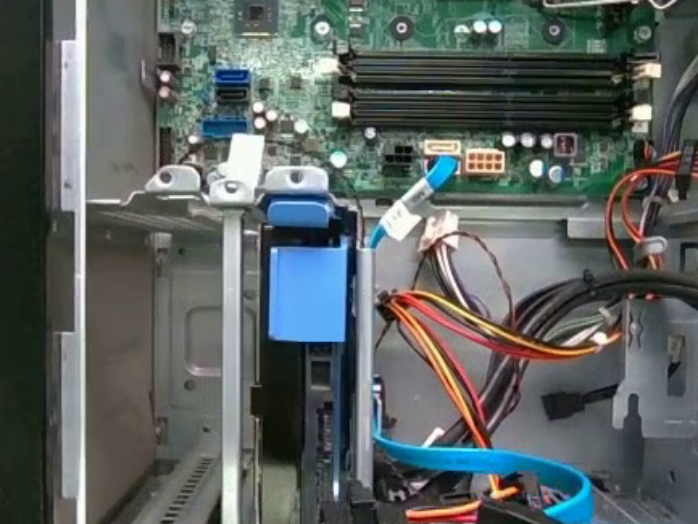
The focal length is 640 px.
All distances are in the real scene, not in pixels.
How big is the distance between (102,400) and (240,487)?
0.09 m

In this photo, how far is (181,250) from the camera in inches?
12.92

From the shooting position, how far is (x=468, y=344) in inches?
12.75

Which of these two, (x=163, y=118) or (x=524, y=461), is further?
(x=163, y=118)

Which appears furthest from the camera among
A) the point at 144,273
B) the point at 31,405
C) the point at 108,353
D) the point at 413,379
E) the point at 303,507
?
the point at 413,379

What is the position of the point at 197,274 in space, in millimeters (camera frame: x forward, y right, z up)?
(329, -79, -7)

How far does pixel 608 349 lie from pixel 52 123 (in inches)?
11.11

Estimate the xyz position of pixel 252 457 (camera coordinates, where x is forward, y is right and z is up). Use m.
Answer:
(0.180, -0.028, -0.056)

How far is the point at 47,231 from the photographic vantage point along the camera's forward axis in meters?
0.16

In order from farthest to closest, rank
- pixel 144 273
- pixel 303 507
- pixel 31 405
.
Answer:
pixel 144 273 > pixel 303 507 > pixel 31 405

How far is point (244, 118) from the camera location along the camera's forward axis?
31.2 centimetres

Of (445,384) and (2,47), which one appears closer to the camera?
(2,47)

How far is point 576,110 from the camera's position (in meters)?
0.32

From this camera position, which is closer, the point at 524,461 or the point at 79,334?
the point at 79,334

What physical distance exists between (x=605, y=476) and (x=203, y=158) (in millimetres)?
263

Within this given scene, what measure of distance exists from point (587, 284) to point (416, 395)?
0.341 feet

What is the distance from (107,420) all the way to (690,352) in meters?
0.25

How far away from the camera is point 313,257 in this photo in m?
0.18

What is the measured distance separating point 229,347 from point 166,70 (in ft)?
0.60

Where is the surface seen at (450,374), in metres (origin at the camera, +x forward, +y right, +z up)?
(0.261, 0.041, -0.046)

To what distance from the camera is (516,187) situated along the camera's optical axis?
0.32m

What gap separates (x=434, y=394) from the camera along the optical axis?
13.02 inches

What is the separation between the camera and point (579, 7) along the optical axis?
12.58 inches
